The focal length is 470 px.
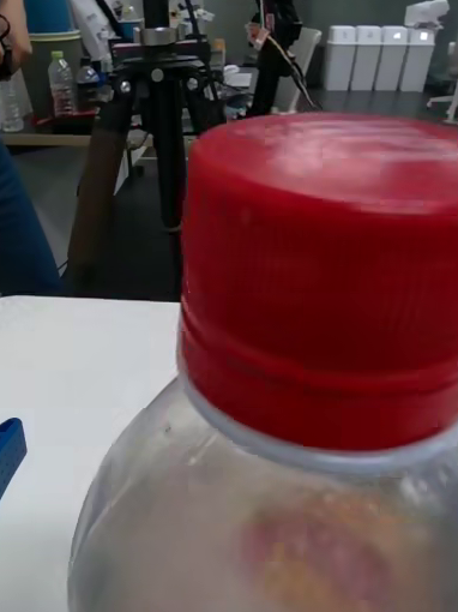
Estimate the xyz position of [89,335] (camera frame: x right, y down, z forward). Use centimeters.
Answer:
(-10.6, 2.2, 35.2)

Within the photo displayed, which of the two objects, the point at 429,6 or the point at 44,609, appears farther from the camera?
the point at 429,6

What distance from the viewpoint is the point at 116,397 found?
29.7 centimetres

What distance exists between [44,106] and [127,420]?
4.344 feet

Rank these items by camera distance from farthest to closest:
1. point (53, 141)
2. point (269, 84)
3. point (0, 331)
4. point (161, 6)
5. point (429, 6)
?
point (429, 6)
point (53, 141)
point (269, 84)
point (161, 6)
point (0, 331)

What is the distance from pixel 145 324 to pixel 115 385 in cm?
7.1

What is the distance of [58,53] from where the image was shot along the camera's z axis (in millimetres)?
1256

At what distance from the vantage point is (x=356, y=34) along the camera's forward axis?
5.89 meters

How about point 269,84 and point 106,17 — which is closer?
point 269,84

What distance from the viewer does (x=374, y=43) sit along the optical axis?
5865 mm

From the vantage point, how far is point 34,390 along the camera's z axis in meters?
0.30

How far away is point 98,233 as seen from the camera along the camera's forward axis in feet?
2.01

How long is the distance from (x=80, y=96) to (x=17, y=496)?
4.405ft

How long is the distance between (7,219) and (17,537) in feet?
2.75

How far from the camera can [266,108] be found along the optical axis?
65.5 centimetres

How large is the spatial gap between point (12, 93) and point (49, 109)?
0.350 feet

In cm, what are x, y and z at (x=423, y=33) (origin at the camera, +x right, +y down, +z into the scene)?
(239.4, -335.7, 577.6)

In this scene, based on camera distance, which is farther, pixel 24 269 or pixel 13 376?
pixel 24 269

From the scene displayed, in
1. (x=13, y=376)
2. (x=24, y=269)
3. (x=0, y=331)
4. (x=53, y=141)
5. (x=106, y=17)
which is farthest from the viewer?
(x=106, y=17)

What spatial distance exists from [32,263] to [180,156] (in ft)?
1.75

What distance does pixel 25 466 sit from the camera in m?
0.25

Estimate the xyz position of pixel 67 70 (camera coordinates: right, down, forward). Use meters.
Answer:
(-0.451, -0.660, 1.272)

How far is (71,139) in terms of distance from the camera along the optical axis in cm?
125.8
